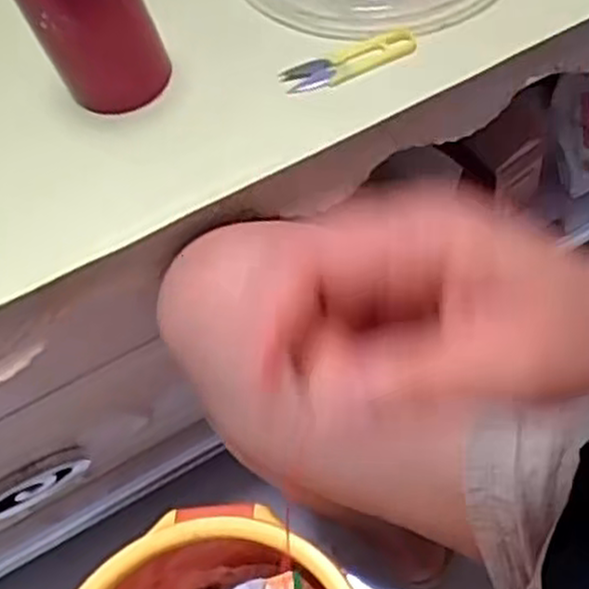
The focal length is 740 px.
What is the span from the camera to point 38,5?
464 millimetres

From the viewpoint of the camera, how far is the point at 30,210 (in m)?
0.54

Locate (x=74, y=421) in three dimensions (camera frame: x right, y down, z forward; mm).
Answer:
(-183, 112, 693)

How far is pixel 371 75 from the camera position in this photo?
1.662 feet

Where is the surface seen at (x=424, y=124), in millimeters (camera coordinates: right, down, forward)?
(93, -118, 514)

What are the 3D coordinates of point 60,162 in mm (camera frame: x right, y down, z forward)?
(-149, -87, 541)

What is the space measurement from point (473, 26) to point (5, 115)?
0.31 metres

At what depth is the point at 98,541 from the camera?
0.87 metres

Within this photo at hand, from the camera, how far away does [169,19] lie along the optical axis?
558 mm

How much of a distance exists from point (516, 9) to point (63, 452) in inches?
20.64

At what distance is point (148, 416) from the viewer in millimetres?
723

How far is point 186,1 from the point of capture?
0.56 metres

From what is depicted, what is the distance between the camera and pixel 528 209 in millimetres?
831

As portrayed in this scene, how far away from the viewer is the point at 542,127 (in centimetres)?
74.0

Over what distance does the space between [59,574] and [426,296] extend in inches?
31.48
